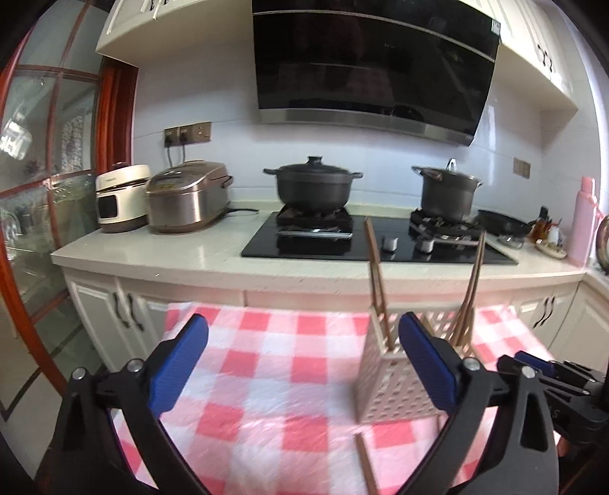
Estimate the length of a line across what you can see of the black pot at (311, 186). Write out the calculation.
Real span ≈ 23.1 cm
Opposite edges: (272, 169), (348, 199)
Span in pixels = √((348 - 272)² + (199 - 169)²) = 82 px
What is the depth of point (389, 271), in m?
0.459
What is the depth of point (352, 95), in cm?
68.5
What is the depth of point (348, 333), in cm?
41.7
